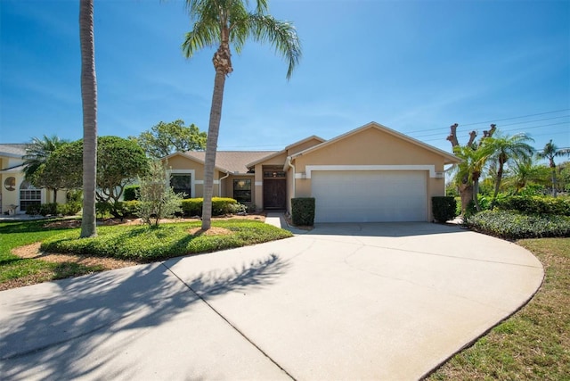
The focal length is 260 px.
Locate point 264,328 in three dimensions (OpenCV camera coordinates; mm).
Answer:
(-247, 1626, 3027)

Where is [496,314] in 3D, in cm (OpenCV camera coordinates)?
(269, 158, 327)

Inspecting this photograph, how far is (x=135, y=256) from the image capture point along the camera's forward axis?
5.96 metres

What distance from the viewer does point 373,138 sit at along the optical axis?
11.9 metres

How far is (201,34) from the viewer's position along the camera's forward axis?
9.22m

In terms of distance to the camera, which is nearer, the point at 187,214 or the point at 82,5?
the point at 82,5

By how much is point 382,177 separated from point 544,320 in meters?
9.23

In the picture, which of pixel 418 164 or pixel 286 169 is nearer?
pixel 418 164

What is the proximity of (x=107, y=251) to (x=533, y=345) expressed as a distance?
7669mm

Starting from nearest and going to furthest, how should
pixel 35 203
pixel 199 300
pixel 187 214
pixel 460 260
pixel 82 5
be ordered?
pixel 199 300 → pixel 460 260 → pixel 82 5 → pixel 187 214 → pixel 35 203

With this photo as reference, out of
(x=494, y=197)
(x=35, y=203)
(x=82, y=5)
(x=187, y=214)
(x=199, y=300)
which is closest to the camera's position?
(x=199, y=300)

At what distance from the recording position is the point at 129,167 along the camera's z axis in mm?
12242

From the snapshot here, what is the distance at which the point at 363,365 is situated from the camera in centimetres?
238

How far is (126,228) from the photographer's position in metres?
8.79

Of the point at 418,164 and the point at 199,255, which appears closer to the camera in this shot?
the point at 199,255

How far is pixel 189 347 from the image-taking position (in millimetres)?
2674

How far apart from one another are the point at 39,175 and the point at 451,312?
1690 centimetres

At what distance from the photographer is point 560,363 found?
2.38m

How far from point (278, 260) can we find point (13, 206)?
70.0 ft

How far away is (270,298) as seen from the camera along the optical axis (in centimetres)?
388

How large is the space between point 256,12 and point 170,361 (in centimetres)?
1001

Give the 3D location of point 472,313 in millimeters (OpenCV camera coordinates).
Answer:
(2422, 1588, 3320)

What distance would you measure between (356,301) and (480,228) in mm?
8312
